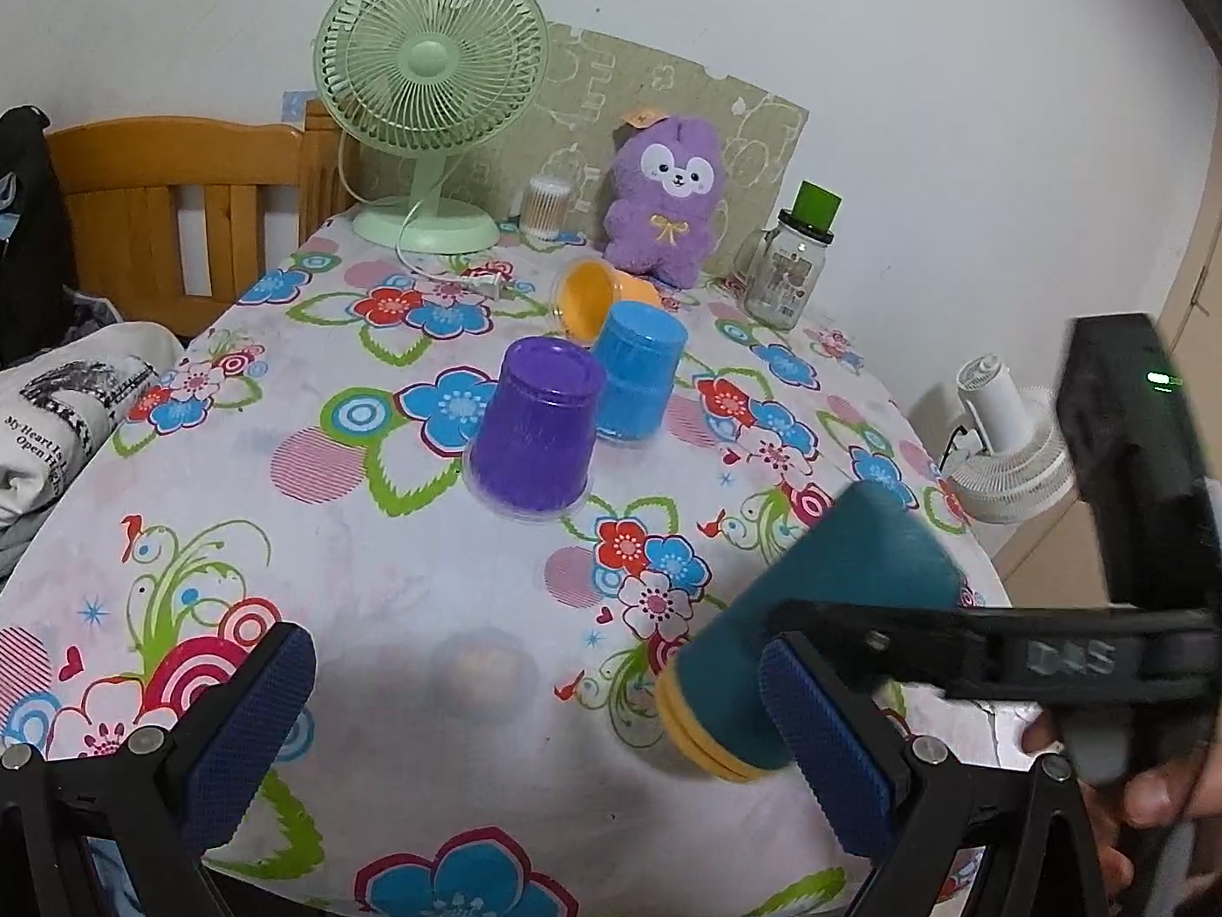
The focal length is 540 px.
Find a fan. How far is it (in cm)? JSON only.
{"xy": [433, 47], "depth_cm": 35.1}
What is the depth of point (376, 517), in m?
0.27
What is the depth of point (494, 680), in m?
0.22
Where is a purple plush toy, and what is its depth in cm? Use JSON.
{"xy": [666, 169], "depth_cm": 54.5}
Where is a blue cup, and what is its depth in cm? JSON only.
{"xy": [638, 346], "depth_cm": 31.3}
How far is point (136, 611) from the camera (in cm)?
19.5
